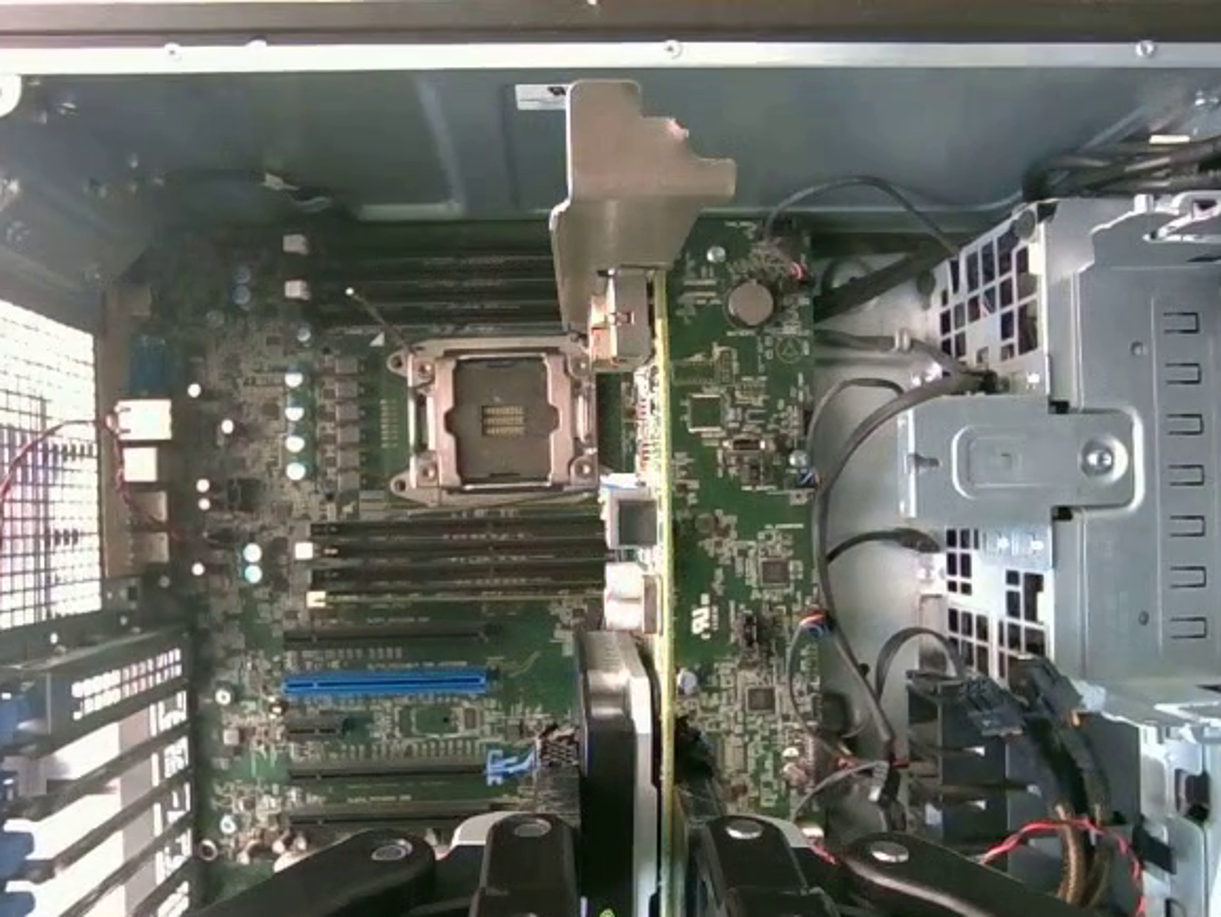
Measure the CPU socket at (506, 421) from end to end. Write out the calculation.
Physical size ≈ 8.3 cm
Endpoints: (409, 423), (595, 420)
Size in the image = √((595 − 409)² + (423 − 420)²) = 186 px
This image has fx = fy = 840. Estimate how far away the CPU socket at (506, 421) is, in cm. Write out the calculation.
Depth = focal length × physical size / size in the image = 840 × 8.3 / 186 = 37.5 cm
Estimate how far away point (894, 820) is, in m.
0.365
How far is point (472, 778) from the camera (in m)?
0.376
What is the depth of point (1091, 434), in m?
0.305
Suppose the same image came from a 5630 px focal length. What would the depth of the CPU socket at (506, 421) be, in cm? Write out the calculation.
Depth = focal length × physical size / size in the image = 5630 × 8.3 / 186 = 251.2 cm
